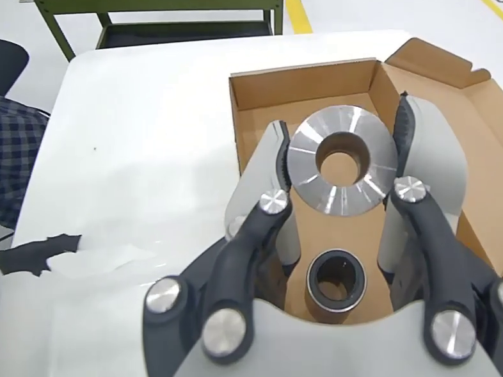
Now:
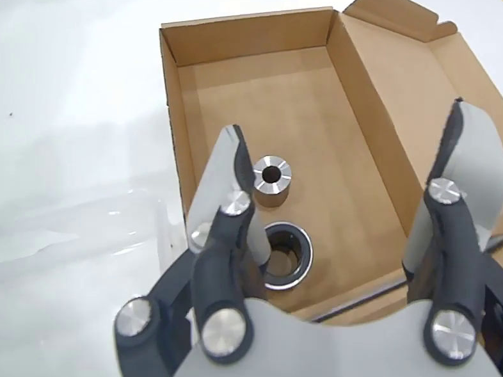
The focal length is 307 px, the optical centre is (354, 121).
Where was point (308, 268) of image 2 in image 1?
[362, 294]
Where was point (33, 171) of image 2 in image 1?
[111, 199]
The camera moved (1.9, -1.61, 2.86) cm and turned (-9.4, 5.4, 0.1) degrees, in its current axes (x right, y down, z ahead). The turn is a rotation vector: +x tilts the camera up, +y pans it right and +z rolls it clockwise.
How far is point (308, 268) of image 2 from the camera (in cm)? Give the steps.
Match in image 1: (362, 294)
Lens distortion: small
Without the rotation = (362, 294) rotated by (9.4, -5.4, -0.1) degrees = (334, 233)
Shift in y = 233 − 268 = -35 px
Pixels from centre = 233 − 121 = 112 px
Depth = (focal length × move down − pixels from centre × move ahead) / shift = (307 × (-1.61) − 112 × 2.86) / (-35) = (-494.27 − 320.32) / (-35) = -814.59 / (-35) = 23.3 cm
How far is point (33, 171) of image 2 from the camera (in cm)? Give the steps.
Match in image 1: (111, 199)
Lens distortion: too large to triangulate
Depth ≈ 29.2 cm
